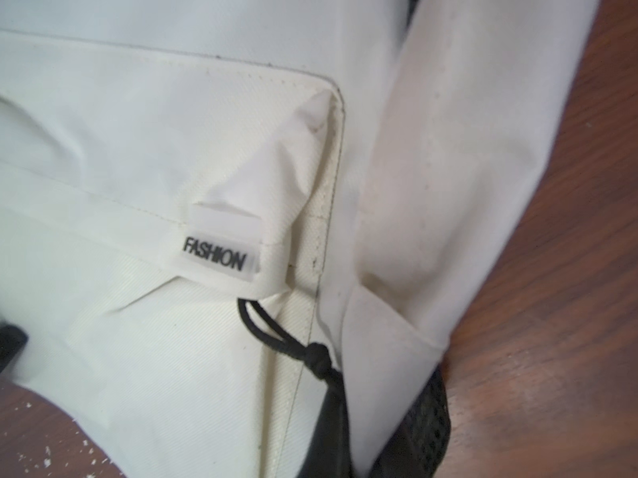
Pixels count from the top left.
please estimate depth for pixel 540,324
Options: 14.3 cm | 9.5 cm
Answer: 14.3 cm
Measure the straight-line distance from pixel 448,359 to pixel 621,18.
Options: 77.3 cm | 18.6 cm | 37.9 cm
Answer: 18.6 cm
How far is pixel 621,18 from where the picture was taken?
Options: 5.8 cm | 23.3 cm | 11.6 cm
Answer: 11.6 cm
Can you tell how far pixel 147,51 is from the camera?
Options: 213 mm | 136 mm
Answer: 136 mm
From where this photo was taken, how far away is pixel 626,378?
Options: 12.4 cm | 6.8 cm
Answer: 12.4 cm
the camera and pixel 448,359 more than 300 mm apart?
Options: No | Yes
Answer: No
